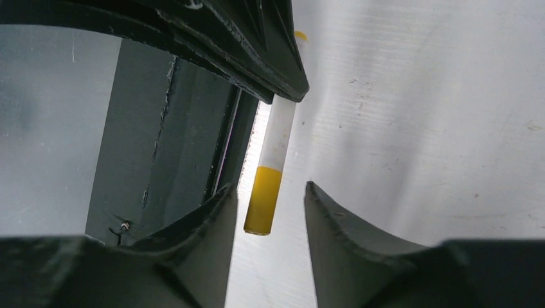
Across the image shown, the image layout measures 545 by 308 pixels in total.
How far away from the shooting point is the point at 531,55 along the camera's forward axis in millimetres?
176

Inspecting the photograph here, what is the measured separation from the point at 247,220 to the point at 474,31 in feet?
0.638

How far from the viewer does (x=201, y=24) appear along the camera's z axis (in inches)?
3.90

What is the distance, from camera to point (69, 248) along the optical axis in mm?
33

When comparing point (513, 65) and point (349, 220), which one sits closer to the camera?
point (349, 220)

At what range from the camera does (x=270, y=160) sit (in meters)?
0.133

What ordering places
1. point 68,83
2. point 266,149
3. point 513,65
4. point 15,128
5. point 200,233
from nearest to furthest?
1. point 200,233
2. point 266,149
3. point 513,65
4. point 68,83
5. point 15,128

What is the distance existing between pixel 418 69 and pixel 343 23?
0.064 meters

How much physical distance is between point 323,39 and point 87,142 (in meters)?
0.260

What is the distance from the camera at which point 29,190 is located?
0.324 metres

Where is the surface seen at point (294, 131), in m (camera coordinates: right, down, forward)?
(0.017, -0.020, 0.225)

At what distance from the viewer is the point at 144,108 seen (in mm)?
267

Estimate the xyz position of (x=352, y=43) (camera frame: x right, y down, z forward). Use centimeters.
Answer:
(6.0, -8.5, 20.8)

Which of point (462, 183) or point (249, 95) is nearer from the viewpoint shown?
point (462, 183)

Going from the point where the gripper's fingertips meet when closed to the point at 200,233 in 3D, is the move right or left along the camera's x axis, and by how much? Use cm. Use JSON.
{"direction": "left", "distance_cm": 2.0}

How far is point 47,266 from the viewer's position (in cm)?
3.2

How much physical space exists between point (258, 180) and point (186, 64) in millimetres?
170

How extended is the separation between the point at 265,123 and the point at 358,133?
76mm

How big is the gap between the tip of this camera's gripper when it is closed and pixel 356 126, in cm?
9.8

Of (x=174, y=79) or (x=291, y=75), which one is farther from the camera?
(x=174, y=79)

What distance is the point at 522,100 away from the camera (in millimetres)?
179

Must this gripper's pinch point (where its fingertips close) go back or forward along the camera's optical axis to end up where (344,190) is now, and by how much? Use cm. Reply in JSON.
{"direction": "forward", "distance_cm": 6.7}

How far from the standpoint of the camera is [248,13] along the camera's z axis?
11.0cm

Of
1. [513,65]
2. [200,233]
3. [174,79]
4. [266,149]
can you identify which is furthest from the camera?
[174,79]

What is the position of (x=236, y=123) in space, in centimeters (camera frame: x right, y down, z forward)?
(-3.1, -2.9, 24.1)

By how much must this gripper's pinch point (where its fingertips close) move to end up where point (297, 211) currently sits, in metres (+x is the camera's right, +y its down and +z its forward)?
(0.021, 0.028, 0.079)

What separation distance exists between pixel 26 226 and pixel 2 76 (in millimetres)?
180
